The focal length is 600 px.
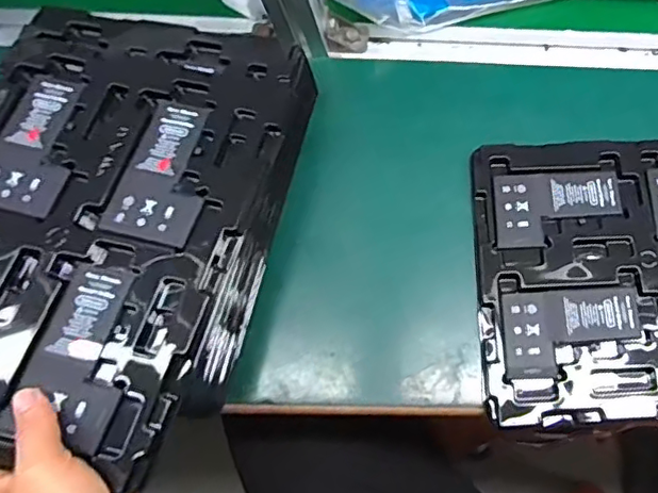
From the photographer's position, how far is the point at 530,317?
441 millimetres

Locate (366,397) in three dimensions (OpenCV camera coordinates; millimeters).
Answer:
(33, 106, 458)

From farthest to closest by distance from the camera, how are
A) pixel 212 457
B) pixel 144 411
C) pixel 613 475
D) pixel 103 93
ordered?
pixel 613 475 → pixel 212 457 → pixel 103 93 → pixel 144 411

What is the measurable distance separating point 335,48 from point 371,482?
1.335 feet

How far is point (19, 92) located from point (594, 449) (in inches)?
39.84

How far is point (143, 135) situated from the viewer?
0.48m

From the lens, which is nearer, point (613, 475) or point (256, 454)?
point (256, 454)

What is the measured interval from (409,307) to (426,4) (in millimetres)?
272

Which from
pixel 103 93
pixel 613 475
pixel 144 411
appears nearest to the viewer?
pixel 144 411

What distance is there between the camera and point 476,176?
47.8 centimetres

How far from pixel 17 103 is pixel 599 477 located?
102.5 centimetres

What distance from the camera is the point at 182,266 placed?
0.43 meters

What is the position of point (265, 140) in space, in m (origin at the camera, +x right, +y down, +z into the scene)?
(-0.042, -0.080, 0.456)

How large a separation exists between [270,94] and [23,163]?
6.87 inches

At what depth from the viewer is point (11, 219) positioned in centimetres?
46.9

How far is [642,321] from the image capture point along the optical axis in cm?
42.3

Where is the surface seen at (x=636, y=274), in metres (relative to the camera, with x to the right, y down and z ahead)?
(0.236, 0.023, 0.431)

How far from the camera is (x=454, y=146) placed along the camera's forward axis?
534 mm

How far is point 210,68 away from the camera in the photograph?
491mm

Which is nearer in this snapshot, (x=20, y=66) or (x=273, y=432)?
(x=20, y=66)

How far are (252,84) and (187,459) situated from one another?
1.056 feet

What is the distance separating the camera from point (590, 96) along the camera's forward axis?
1.635 feet

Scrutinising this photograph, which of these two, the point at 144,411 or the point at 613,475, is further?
the point at 613,475
